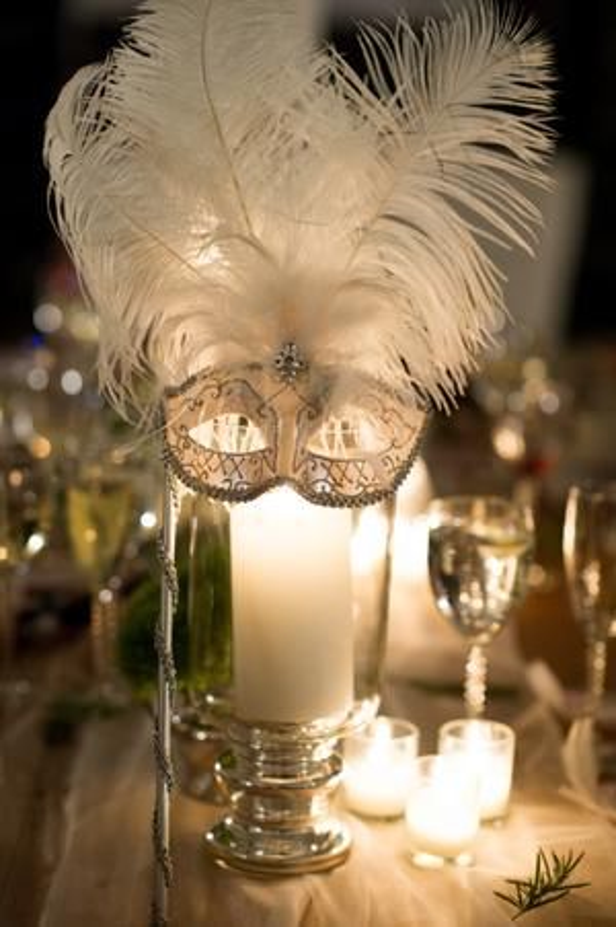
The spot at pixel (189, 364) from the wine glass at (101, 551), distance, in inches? 16.9 inches.
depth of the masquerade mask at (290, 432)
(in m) 1.368 meters.
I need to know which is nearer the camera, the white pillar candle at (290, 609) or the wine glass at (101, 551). The white pillar candle.
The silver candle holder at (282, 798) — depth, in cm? 144.7 centimeters.
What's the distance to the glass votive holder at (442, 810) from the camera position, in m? 1.426 meters.
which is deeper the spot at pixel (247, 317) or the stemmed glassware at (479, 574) The stemmed glassware at (479, 574).
